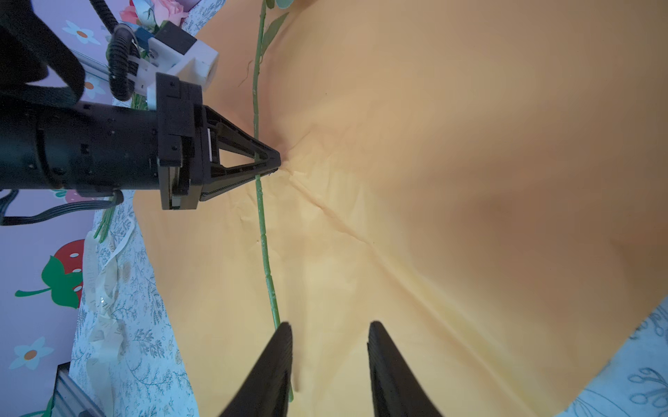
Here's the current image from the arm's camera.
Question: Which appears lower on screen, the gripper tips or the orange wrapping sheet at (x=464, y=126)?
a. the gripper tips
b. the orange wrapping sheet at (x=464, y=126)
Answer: a

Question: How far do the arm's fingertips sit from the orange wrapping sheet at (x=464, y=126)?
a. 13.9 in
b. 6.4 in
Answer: b

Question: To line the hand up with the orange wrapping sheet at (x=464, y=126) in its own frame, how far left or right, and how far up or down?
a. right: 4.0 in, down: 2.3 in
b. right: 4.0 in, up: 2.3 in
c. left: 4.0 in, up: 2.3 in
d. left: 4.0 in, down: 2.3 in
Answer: b

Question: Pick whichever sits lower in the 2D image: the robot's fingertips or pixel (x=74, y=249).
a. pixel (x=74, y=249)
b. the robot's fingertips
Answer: b

